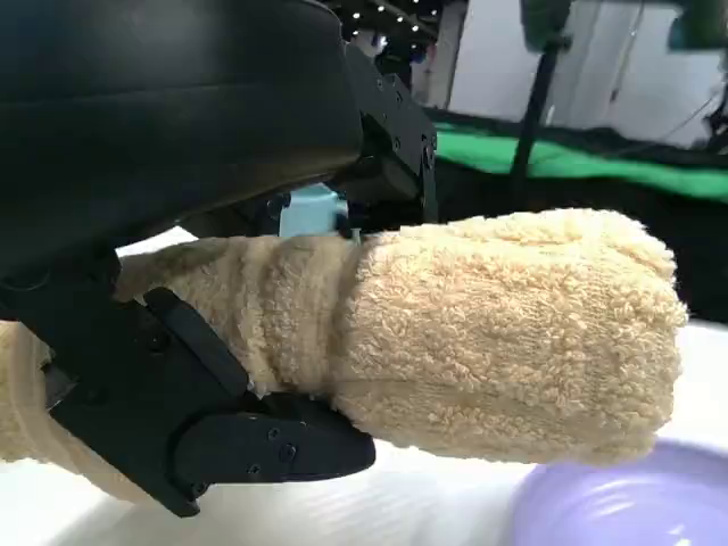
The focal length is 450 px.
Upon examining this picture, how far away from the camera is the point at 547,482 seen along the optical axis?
0.595 ft

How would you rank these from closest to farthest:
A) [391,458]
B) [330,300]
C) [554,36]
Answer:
1. [330,300]
2. [391,458]
3. [554,36]

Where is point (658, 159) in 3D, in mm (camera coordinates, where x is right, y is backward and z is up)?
(548, -844, 220)

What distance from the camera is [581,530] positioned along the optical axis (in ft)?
0.588

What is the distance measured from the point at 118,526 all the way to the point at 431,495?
0.127 metres

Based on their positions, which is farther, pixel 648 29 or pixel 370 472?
pixel 648 29

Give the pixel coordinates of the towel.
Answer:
(501, 330)

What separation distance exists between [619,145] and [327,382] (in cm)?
99.2

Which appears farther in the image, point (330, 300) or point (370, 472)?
point (370, 472)

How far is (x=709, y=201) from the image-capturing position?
23.88 inches

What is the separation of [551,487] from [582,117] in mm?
1874

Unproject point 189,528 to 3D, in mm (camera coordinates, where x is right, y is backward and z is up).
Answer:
(-70, -172, -99)

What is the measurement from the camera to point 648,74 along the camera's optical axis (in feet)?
5.356

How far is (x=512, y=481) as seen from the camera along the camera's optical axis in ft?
0.688

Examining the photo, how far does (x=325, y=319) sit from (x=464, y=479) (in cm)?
15.1

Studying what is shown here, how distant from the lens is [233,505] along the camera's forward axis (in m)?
0.184

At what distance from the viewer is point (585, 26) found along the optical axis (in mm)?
1564

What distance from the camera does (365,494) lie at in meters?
0.195
